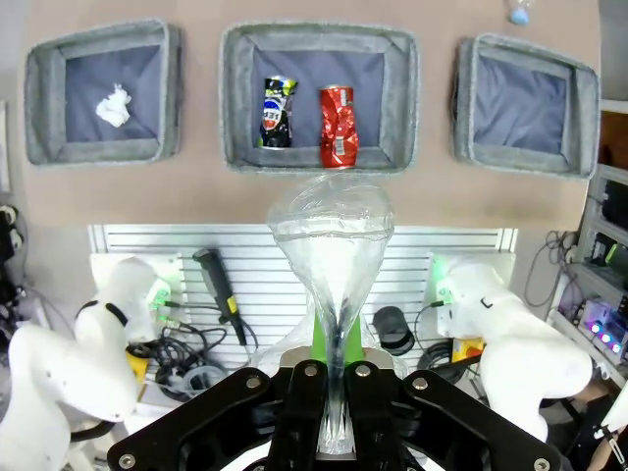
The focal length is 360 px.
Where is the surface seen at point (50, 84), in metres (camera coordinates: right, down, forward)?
(-0.489, -0.283, 0.469)

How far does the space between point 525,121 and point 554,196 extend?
17.9 cm

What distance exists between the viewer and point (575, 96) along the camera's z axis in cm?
51.6

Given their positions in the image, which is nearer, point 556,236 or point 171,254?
point 171,254

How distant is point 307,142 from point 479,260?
1.692ft

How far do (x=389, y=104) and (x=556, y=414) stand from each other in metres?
2.815

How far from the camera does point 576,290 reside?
1804mm

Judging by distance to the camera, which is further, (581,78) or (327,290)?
(581,78)

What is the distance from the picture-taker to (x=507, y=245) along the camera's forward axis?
81.7 centimetres

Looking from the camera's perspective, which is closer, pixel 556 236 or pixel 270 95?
pixel 270 95

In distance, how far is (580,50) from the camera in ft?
1.674

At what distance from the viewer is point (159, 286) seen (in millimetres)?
761

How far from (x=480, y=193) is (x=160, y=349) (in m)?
0.845

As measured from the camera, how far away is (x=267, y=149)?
0.560 meters

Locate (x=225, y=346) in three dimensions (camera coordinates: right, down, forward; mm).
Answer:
(-243, 275, 872)

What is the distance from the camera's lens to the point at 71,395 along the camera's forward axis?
1.387 feet

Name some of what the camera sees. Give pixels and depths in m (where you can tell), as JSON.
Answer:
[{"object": "empty basket", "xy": [525, 162], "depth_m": 0.580}, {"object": "clear plastic cup", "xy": [331, 236]}]

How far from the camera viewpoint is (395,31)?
0.444 m
